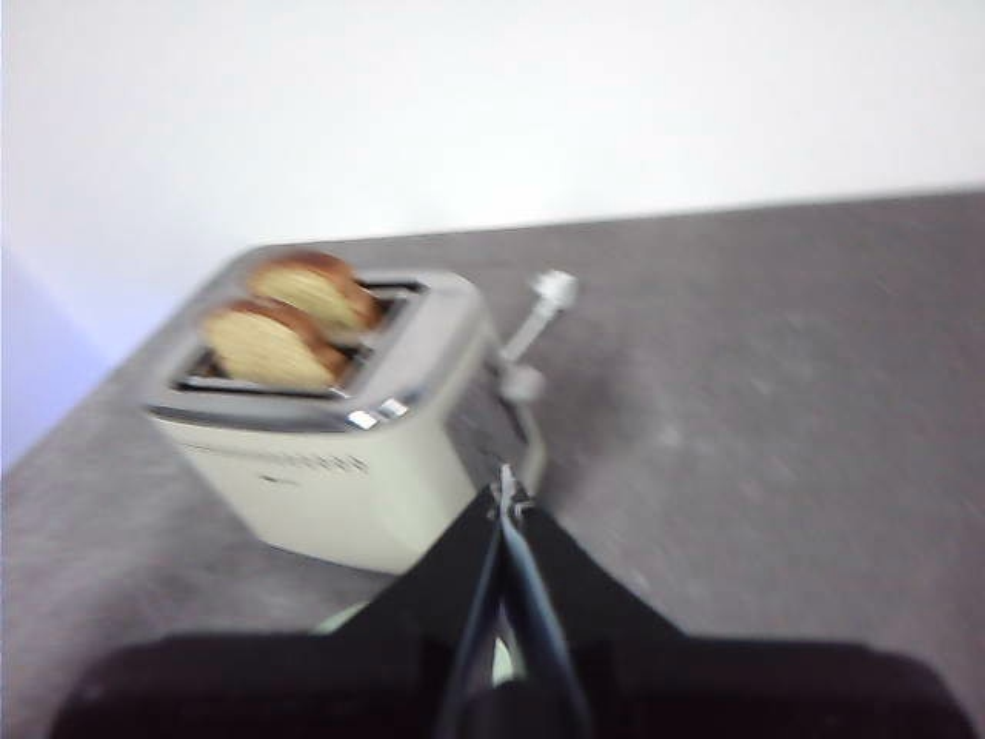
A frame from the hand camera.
1. What's the depth of the bread at column 268, row 342 in this frame?
45.6 cm.
2. What's the horizontal offset of the toaster from the tool tip in this view?
Left by 9.7 cm.
3. Along the approach axis only, how far from the fingertips to the toaster?
27.8 cm.
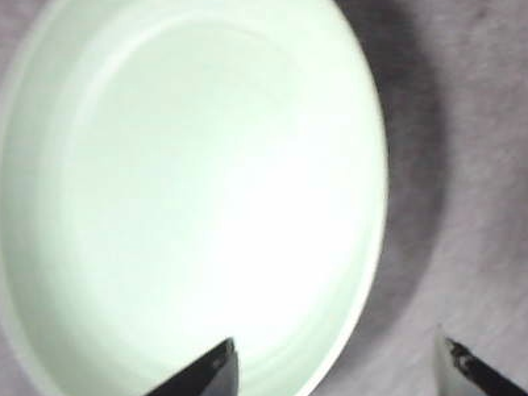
4. What's the depth of the plate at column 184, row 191 in this frame?
25.2 cm.
5. What's the horizontal offset of the plate from the tool tip in this view?
Left by 6.6 cm.
